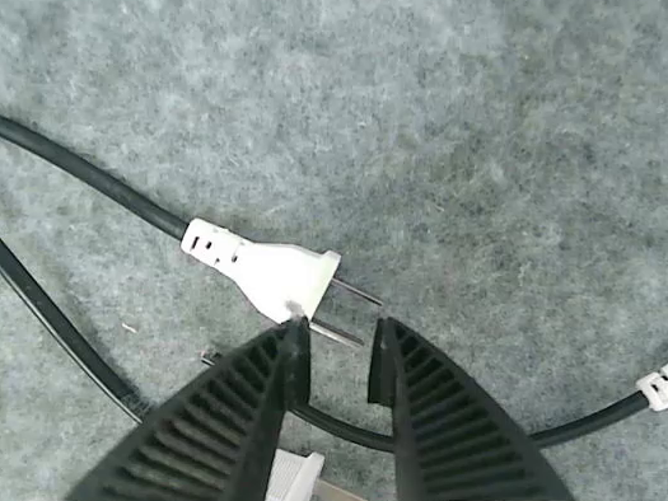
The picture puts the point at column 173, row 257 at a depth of 16 cm.
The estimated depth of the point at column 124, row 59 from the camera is 15 cm.
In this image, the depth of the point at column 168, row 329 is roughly 16 cm.
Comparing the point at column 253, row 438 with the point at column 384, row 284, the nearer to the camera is the point at column 253, row 438.
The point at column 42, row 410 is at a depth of 16 cm.
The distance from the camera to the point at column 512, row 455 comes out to 9 cm.
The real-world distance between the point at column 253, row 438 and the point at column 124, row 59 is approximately 11 cm.
